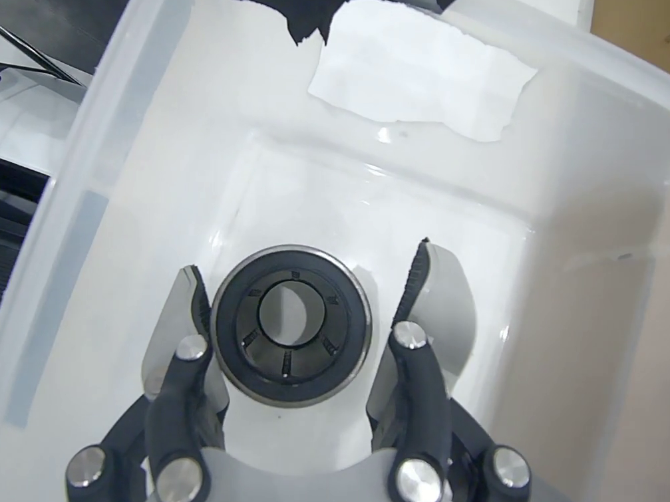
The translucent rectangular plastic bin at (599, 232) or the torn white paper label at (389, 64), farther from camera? the translucent rectangular plastic bin
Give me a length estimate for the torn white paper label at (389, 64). 7.0 centimeters
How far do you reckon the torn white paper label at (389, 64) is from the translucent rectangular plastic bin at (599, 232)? 12.2 centimeters
